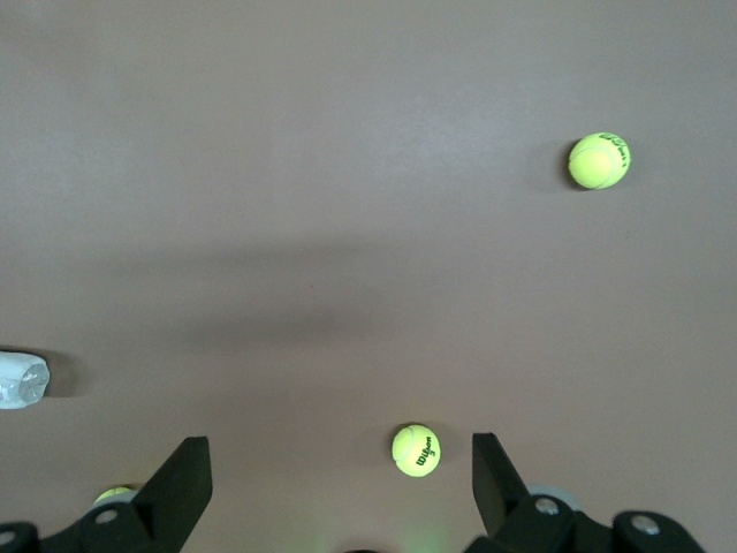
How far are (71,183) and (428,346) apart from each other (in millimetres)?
540

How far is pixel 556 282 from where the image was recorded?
0.61 m

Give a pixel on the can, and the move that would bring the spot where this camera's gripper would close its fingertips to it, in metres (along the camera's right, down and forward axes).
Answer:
(21,381), offset (-0.469, 0.082, 0.441)

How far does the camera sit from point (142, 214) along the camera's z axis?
0.61 metres

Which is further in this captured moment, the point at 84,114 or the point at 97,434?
the point at 97,434

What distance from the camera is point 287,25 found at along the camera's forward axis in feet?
1.81

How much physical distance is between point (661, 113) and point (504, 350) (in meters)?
0.37

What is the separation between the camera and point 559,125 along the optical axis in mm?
567

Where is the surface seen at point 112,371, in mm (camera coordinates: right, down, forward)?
(-386, 139, 659)

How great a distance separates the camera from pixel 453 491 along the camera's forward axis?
0.69 m

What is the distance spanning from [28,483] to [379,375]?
0.59 metres

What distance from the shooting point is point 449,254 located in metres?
0.61

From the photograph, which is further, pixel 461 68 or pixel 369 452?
pixel 369 452

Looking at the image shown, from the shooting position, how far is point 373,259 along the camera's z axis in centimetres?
61.2

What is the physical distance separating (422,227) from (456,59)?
0.21 meters

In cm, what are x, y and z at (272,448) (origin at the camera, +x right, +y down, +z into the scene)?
(-15.1, 26.1, 67.9)

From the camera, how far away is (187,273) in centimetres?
62.3

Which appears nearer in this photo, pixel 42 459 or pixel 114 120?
pixel 114 120
